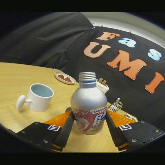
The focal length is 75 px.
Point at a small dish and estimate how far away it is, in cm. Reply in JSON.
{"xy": [65, 77], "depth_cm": 69.1}
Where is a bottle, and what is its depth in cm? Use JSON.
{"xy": [89, 103], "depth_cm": 10.3}
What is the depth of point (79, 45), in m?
0.832
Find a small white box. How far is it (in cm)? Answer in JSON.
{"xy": [102, 86], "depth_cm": 49.5}
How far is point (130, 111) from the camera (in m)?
0.740
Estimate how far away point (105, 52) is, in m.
0.771
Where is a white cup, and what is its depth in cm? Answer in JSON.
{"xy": [37, 97], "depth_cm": 18.5}
